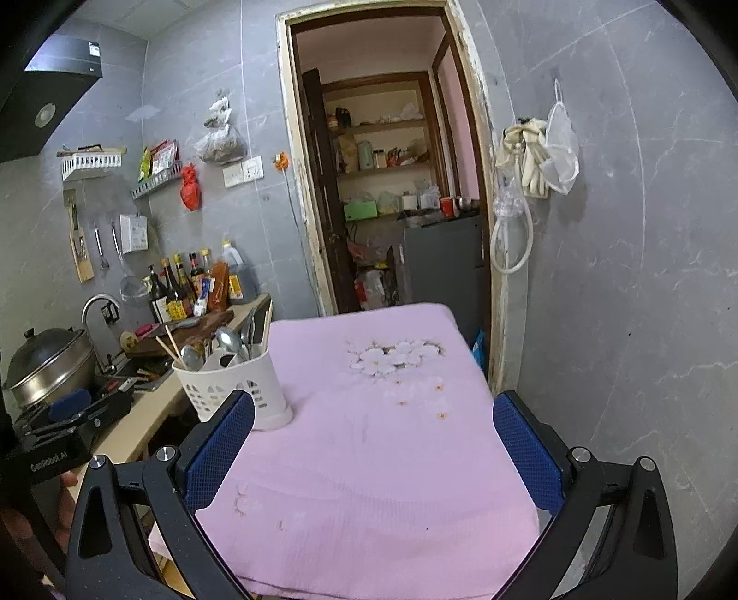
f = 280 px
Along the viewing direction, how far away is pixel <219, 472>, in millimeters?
~74 millimeters
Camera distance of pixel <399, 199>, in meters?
~2.093 meters
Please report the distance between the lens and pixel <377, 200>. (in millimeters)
~2200 millimeters
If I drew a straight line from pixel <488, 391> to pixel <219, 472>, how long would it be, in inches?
~17.1 inches
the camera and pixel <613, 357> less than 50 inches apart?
yes
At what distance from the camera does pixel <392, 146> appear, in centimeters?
~205.5 centimeters
